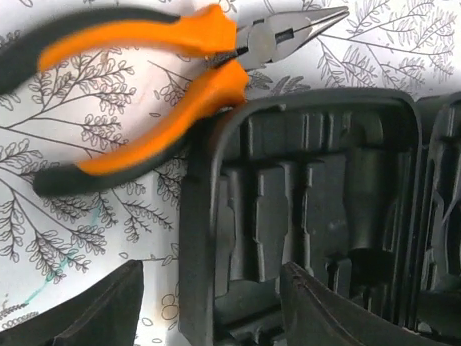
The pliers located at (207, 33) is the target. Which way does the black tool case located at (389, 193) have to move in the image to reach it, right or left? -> left
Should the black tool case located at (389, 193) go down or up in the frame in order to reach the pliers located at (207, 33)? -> up
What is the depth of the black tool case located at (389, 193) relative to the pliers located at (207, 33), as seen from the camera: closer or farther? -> farther
